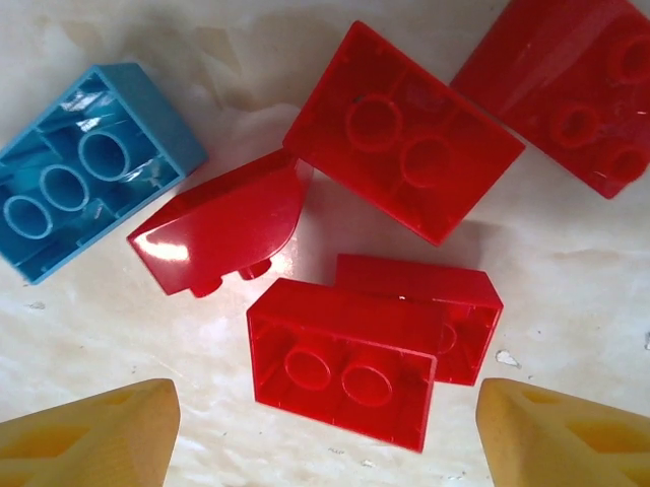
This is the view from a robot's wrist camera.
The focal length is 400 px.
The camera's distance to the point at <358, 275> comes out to 11.9 centimeters.
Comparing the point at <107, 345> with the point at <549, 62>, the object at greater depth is the point at <107, 345>.
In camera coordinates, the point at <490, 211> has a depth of 12.3 centimeters.
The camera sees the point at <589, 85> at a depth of 8.8 centimeters.
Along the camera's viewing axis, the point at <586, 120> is 9.1 centimeters out.
